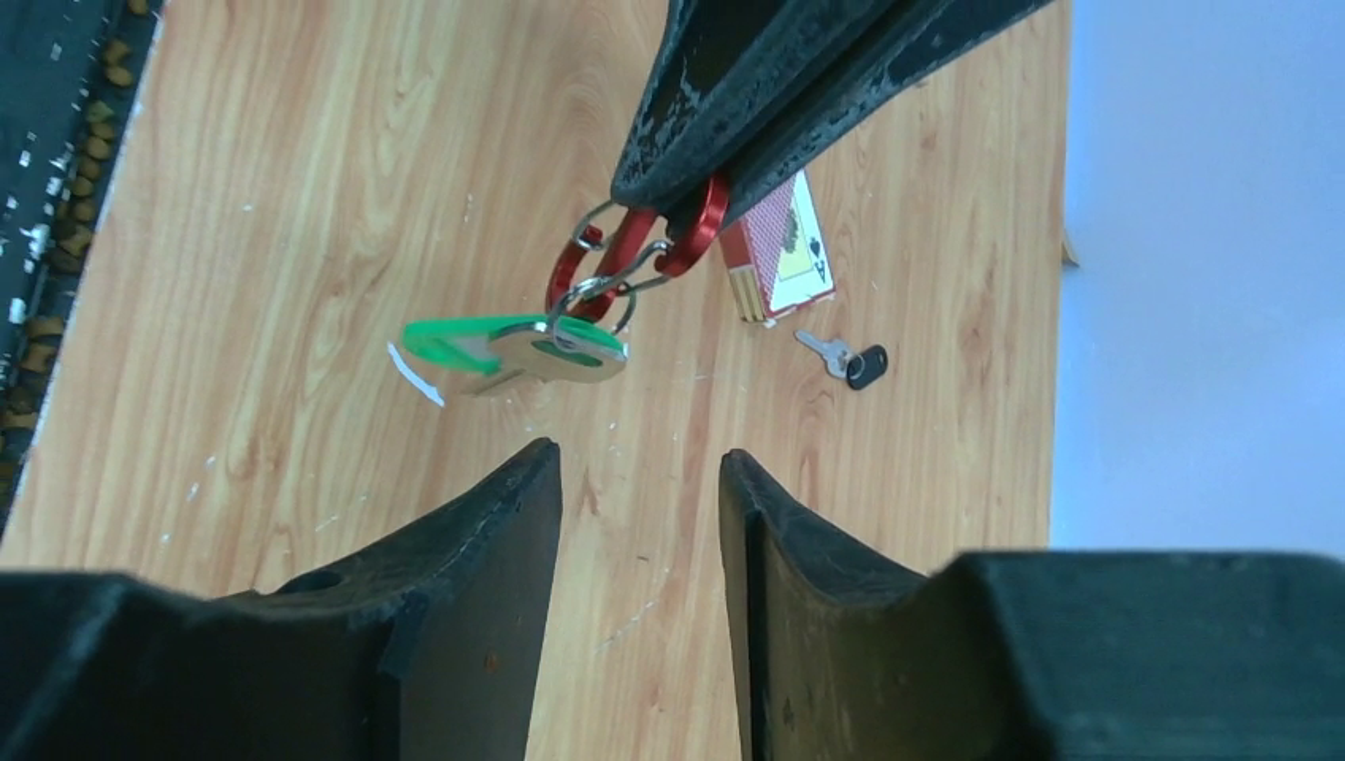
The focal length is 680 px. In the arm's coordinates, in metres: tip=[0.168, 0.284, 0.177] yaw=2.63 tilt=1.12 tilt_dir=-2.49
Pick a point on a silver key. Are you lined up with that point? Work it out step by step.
Silver key: at (833, 349)
Spot straight below the gripper: (396, 452)
Offset right in the image ≈ 0.274 m
Offset up in the image ≈ 0.065 m
Image right, in the arm's axes = (cos(yaw), sin(yaw)) = (cos(2.63), sin(2.63)) = (-0.872, 0.490)
Image up, in the arm's axes = (-sin(yaw), cos(yaw)) = (-0.490, -0.872)
Move = offset right * image right + offset up * image up = 0.274 * (-0.872, 0.490) + 0.065 * (-0.490, -0.872) = (-0.271, 0.078) m
Goal = tip + move = (0.168, 0.284) + (-0.271, 0.078) = (-0.103, 0.362) m
Length of the move = sqrt((-0.271)^2 + 0.078^2) = 0.282 m
Lined up (within 0.02 m)? 0.282 >= 0.02, so no
